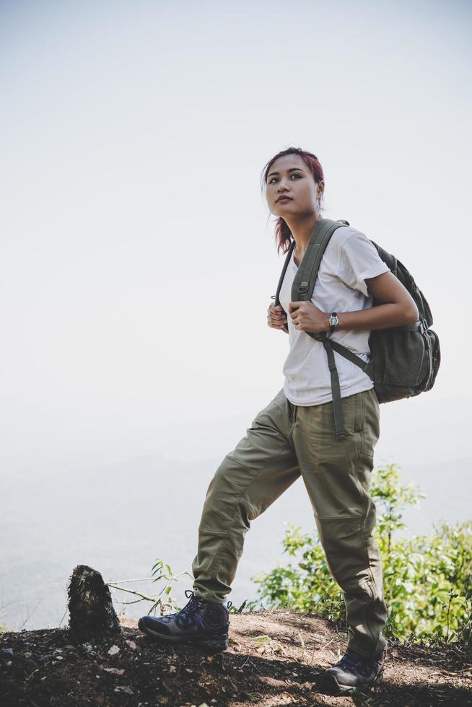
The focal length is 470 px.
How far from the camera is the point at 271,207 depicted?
2.63 m

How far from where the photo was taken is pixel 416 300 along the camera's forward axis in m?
2.46

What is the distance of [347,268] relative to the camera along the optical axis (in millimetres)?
2297

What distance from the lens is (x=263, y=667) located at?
2.39 meters

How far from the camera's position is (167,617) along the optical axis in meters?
2.34

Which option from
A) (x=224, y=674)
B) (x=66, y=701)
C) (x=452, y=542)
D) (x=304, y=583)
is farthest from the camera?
(x=452, y=542)

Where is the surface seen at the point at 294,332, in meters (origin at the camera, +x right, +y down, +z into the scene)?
(0.31, -0.11, 2.45)

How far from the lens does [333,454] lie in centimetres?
224

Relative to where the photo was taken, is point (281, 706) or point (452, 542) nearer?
point (281, 706)

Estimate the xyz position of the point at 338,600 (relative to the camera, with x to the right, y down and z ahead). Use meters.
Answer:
(0.87, 2.09, 3.97)

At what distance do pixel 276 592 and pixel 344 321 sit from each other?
4.94m

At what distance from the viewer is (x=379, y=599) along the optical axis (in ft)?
7.57

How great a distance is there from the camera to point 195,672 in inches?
84.2

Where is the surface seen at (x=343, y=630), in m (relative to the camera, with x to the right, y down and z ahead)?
(0.79, 2.05, 3.48)

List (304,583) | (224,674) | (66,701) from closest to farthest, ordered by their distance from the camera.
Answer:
(66,701)
(224,674)
(304,583)

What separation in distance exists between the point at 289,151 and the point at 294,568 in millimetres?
5304

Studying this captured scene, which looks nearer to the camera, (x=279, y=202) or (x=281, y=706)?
(x=281, y=706)

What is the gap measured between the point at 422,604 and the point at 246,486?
4772 mm

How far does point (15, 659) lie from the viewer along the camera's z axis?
205 centimetres

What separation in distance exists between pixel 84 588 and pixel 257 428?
116 centimetres

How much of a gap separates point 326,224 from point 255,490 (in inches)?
56.2

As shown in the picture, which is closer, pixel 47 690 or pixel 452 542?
pixel 47 690

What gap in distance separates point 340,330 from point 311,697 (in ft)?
5.59
